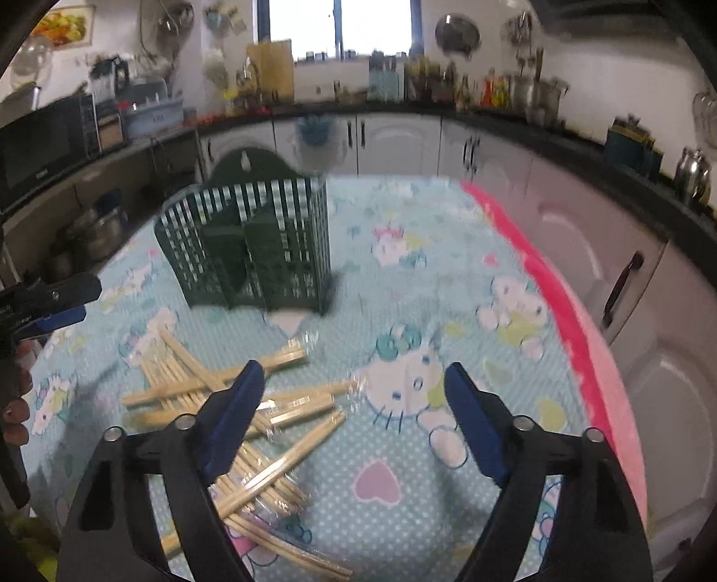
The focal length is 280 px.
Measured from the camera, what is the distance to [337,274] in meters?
0.33

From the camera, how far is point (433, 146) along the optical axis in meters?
1.18

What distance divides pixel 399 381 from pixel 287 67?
1.93 meters

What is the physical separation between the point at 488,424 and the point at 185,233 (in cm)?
27.4

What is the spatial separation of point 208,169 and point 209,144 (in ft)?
0.47

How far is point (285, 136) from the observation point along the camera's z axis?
1.17m

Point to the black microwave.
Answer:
(39, 155)

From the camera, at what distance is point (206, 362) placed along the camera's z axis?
22.5cm

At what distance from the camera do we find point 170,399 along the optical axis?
0.619 ft

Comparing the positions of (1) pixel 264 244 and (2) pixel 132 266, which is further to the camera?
(2) pixel 132 266

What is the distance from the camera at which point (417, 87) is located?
52.47 inches

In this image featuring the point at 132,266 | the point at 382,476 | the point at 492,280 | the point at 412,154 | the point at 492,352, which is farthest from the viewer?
the point at 412,154

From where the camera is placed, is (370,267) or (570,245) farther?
(570,245)

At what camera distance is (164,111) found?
0.85m

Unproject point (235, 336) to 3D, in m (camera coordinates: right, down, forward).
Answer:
(-0.120, 0.044, 0.251)

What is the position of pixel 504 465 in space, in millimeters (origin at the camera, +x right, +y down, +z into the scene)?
(40, 47, 57)

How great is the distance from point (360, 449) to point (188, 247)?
0.779 feet

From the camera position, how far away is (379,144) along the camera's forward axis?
1.20 m
